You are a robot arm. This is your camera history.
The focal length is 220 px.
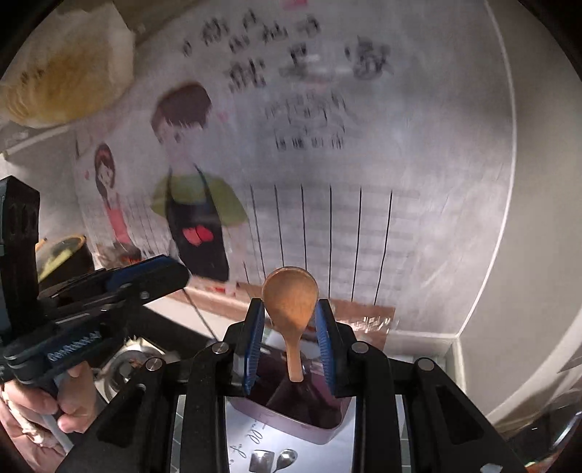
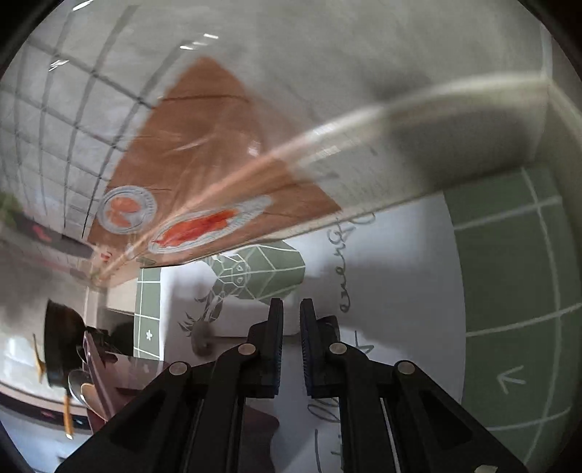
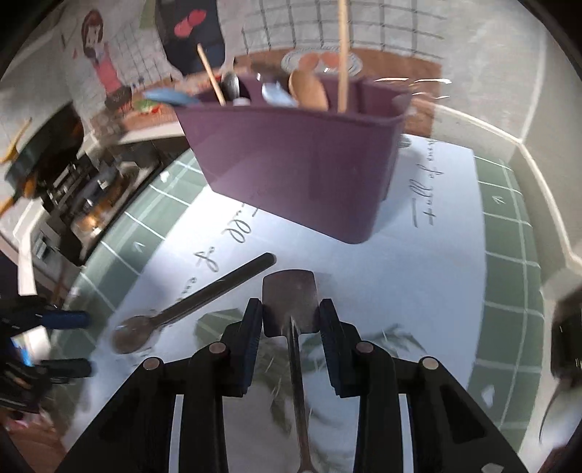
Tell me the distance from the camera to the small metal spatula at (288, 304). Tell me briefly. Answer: 11.6cm or so.
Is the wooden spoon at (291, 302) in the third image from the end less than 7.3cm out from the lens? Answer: No.
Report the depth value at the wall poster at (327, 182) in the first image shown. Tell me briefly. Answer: Close to 28.9cm.
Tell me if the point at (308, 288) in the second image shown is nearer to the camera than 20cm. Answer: Yes.
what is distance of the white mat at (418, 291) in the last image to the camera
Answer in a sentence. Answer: That's 14.4cm.
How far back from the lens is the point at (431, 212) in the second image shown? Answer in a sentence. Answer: It's 9.1cm away.
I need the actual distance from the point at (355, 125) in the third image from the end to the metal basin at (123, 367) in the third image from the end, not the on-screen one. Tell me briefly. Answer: 59.0cm
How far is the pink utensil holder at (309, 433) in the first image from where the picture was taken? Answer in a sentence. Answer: The camera is 21.8cm from the pink utensil holder at (309, 433) in the first image.
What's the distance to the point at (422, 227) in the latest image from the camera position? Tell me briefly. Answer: Looks like 17.3cm.
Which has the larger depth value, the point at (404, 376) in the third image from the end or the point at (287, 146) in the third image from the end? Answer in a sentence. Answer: That's the point at (287, 146) in the third image from the end.
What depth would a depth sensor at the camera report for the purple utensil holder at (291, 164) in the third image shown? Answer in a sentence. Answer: I'd estimate 14.1cm.
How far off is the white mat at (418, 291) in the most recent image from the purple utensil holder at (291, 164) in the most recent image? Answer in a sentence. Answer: I get 12.9cm.
